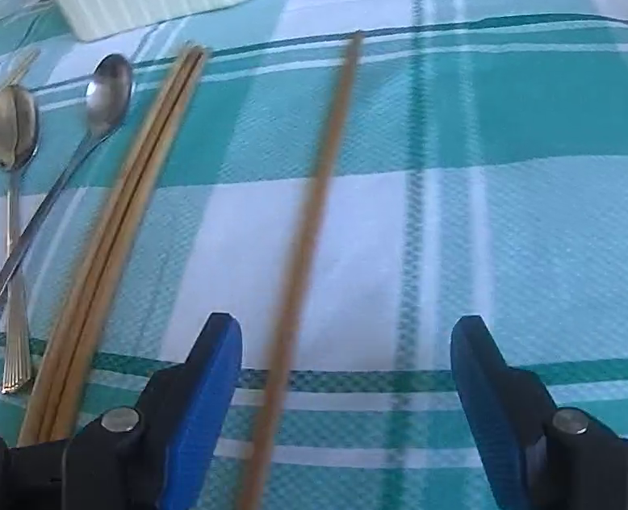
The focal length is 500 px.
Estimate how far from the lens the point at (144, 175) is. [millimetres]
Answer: 204 millimetres.
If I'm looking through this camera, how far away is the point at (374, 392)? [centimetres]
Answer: 13.6 centimetres.
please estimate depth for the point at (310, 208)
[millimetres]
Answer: 177 millimetres.
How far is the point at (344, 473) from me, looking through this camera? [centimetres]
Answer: 12.5 centimetres.
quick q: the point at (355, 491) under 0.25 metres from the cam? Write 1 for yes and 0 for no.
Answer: 1
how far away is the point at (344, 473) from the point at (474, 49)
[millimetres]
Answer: 184 millimetres.
